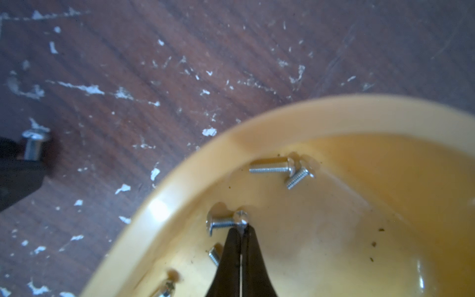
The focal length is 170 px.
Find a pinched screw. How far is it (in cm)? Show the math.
Pixel: (240, 220)
Edges: (206, 224), (248, 221)
Size in pixels = √((248 - 206)² + (224 - 221)²) = 42 px
Physical size ≈ 2.4 cm
Distance = focal length · physical size / size in pixels = 170 · 2.4 / 42 = 9.7 cm
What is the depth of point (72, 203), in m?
0.096
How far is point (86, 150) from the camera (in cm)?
9.3
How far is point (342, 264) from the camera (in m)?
0.101
